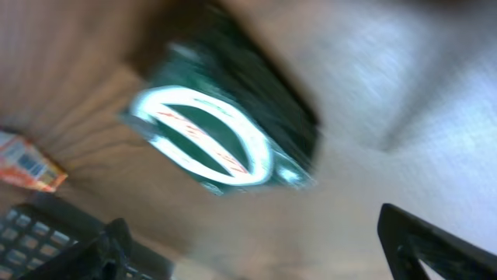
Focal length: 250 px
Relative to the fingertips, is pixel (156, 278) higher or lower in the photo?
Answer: lower
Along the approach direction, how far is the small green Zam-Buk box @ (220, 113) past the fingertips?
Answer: 0.008 metres
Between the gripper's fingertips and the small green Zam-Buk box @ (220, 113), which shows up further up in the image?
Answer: the small green Zam-Buk box @ (220, 113)
